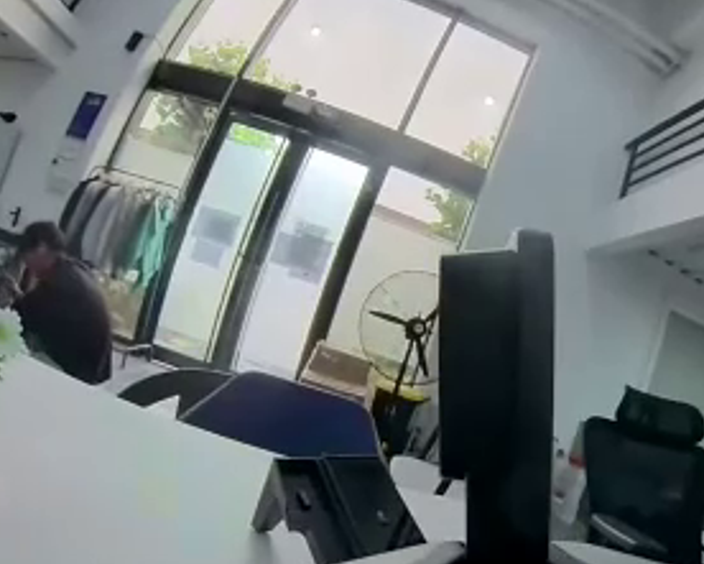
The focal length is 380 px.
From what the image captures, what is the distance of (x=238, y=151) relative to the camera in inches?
149.22

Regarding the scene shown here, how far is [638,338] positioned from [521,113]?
2.56 m

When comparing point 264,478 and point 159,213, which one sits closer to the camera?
point 264,478

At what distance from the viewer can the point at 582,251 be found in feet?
10.61

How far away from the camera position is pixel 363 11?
394.5cm

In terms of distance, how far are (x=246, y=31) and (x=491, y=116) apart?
2.65 metres

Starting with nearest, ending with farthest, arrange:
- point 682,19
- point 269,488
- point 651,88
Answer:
point 269,488
point 682,19
point 651,88

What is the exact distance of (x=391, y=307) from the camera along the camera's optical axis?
102.32 inches

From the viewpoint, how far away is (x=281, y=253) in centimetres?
367.5

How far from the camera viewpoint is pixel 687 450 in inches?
33.25

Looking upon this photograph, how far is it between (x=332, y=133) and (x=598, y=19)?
2958mm

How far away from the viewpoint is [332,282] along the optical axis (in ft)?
11.76

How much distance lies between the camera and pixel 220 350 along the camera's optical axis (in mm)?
3581

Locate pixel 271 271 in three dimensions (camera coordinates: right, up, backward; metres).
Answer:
(-0.719, 0.096, -3.664)

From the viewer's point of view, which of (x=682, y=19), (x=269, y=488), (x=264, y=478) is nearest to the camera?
(x=269, y=488)

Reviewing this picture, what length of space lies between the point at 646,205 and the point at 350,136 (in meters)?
2.70

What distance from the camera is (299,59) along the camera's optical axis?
388.8 centimetres

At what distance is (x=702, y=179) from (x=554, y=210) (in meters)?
1.45

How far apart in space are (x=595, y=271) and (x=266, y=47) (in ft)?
13.05

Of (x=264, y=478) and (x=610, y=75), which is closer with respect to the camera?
(x=264, y=478)

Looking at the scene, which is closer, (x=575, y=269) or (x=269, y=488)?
(x=269, y=488)

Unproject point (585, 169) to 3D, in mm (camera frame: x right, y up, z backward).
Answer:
(2188, 1208, -3325)

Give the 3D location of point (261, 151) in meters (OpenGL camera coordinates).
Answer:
(-0.866, 1.203, -3.777)
